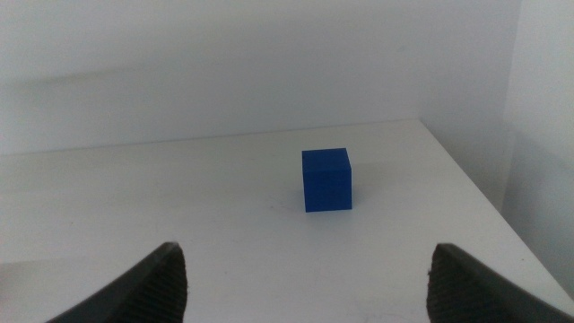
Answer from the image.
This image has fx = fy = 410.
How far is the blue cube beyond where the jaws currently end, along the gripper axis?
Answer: 12.4 in
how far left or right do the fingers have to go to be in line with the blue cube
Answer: 1.4 in to the right
